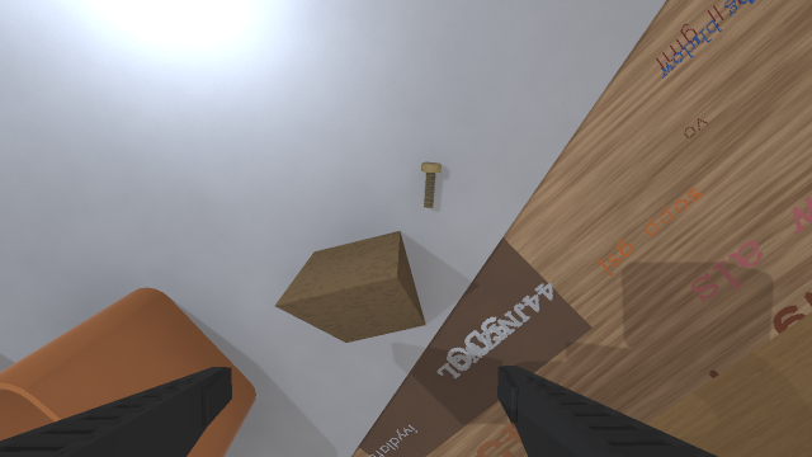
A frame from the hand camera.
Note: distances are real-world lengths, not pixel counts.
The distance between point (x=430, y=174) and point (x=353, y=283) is 6.5 cm.
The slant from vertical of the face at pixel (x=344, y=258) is 0 degrees.
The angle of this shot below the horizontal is 73 degrees.
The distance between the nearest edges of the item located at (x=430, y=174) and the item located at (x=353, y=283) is 1.8 cm.
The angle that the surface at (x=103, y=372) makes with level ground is 90 degrees.
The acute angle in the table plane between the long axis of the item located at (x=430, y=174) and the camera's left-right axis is 87 degrees.
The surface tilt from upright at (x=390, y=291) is 45 degrees.
